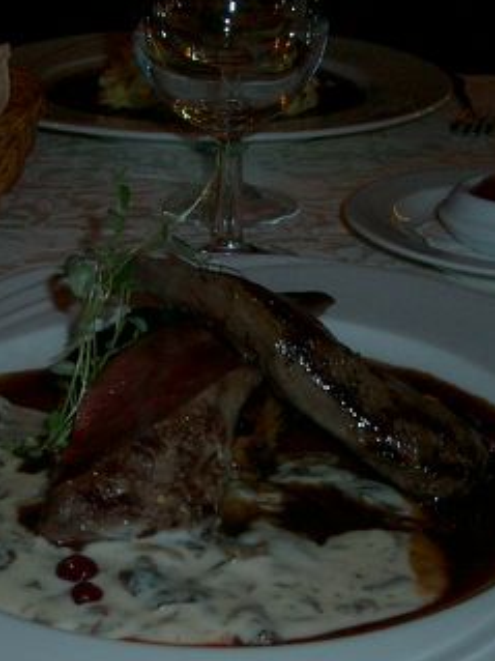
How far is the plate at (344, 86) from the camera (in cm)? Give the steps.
Opposite edges: (40, 89), (450, 92)
Real size ≈ 25.2 cm
Size in pixels = √((450 - 40)² + (92 - 89)²) = 410 px
Focal length ≈ 1360 px
Distance = focal length × real size / size in pixels = 1360 × 25.2 / 410 = 83.6 cm
